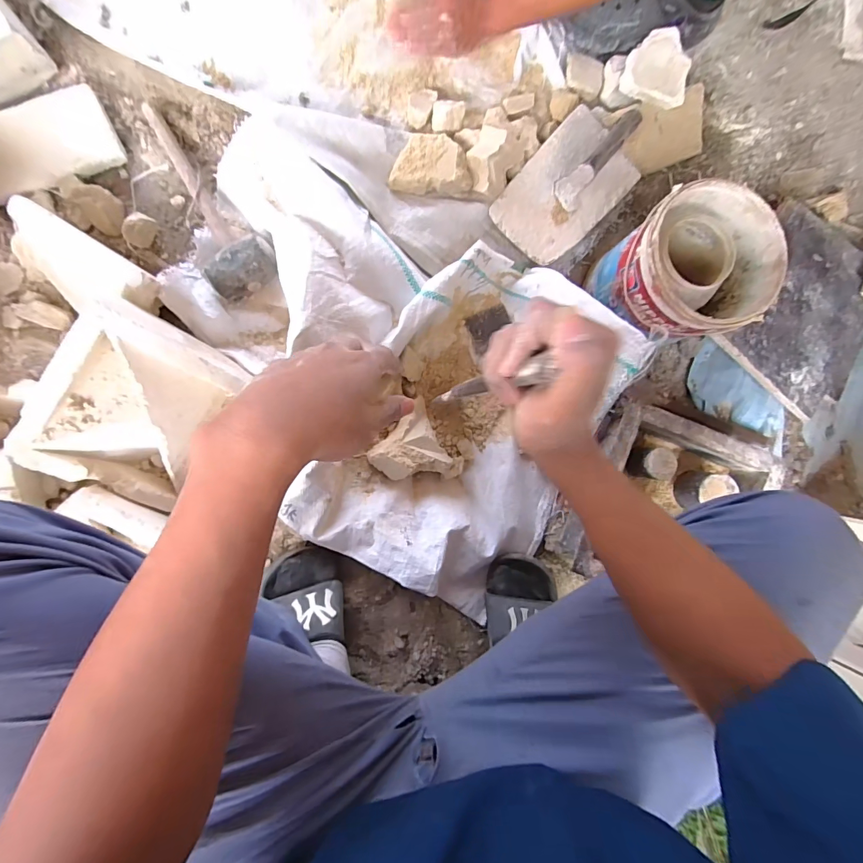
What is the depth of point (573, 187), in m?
0.556
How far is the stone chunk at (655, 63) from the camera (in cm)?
62.0
